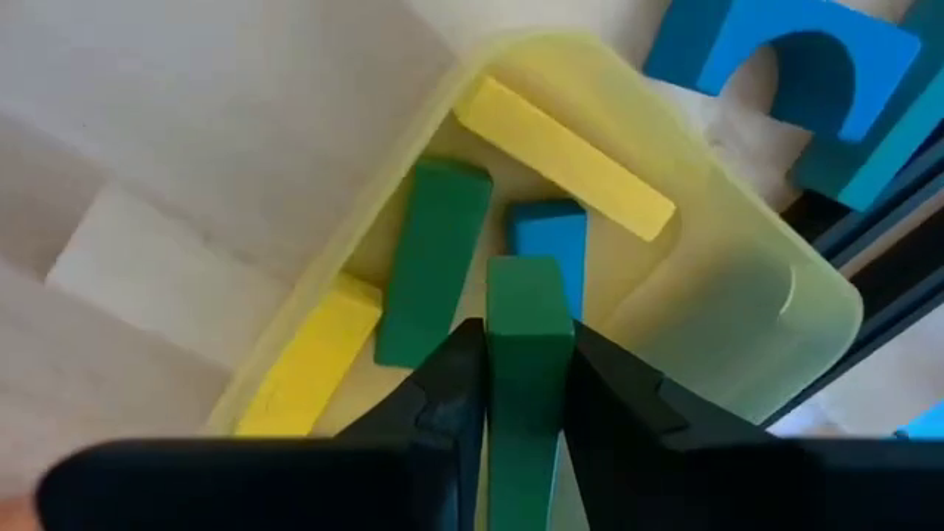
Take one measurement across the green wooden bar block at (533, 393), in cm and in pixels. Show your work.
Actual size ≈ 1.4 cm
Edge pixels: (490, 393), (564, 393)
Apparent size = 564 - 490 = 74 px
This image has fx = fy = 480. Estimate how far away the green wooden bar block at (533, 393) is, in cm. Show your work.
Depth = focal length × actual size / apparent size = 480 × 1.4 / 74 = 9.1 cm
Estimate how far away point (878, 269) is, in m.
0.19
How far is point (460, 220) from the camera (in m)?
0.15
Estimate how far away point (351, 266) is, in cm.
16.8
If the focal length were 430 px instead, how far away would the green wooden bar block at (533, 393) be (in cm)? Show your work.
Depth = focal length × actual size / apparent size = 430 × 1.4 / 74 = 8.1 cm
